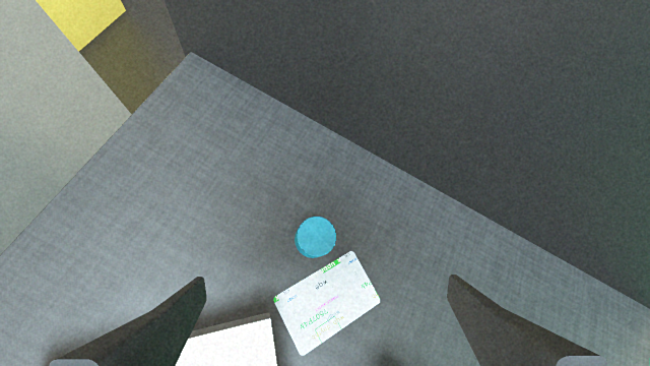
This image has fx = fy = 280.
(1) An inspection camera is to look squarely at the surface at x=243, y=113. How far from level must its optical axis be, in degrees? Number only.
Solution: 90
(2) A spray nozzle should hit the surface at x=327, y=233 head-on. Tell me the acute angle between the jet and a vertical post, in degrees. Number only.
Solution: 0
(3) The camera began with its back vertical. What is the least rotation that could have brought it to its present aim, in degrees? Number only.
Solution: 69
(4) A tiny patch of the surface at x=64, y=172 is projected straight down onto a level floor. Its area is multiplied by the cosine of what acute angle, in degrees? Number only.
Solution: 90
